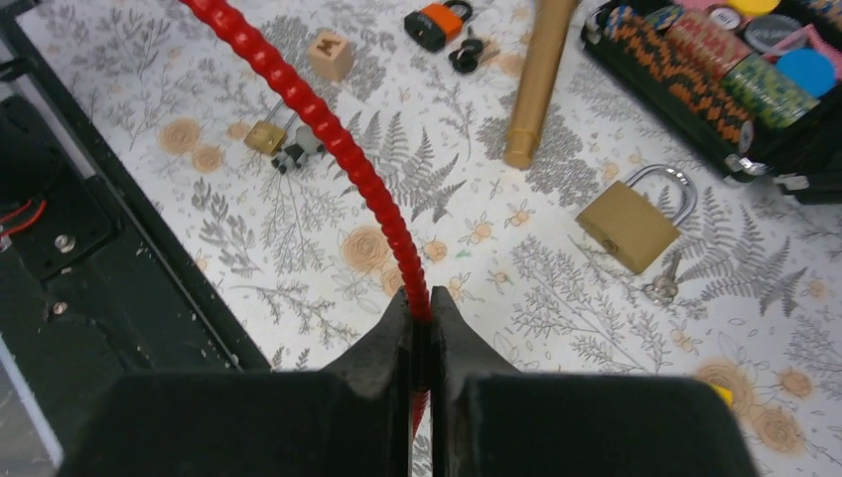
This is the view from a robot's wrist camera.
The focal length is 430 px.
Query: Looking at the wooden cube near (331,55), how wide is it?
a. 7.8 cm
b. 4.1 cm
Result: b
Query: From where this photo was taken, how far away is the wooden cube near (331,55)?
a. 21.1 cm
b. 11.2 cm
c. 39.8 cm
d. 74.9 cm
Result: c
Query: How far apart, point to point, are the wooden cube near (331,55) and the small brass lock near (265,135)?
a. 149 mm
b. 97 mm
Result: b
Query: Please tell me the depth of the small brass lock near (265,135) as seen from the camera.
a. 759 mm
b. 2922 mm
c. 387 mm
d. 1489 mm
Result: c
